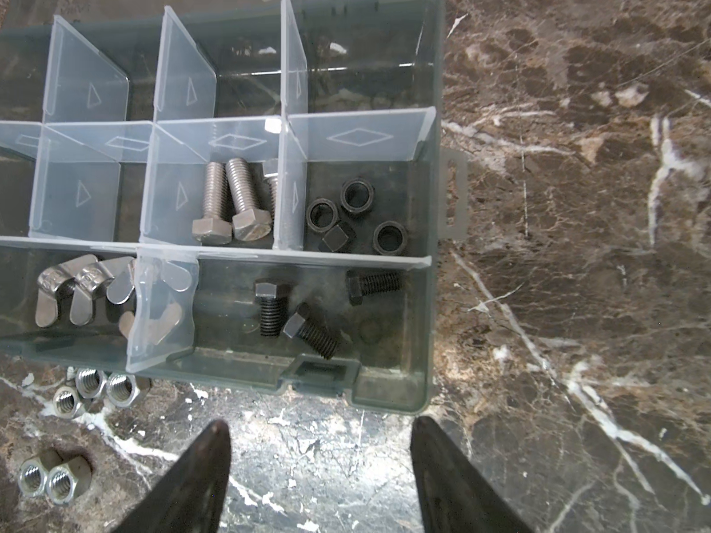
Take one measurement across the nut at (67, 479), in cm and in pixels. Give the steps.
Real size ~ 2.4 cm
Edge pixels: (58, 465), (78, 496)
Apparent size = sqrt((78 - 58)**2 + (496 - 465)**2) = 37 px
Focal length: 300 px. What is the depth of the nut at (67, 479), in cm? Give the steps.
Distance = focal length * real size / apparent size = 300 * 2.4 / 37 = 19.5 cm
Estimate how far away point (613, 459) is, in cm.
16.3
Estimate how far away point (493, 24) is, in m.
0.192
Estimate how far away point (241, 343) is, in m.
0.202
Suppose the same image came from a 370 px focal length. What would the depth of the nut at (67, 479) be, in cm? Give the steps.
Distance = focal length * real size / apparent size = 370 * 2.4 / 37 = 24.0 cm
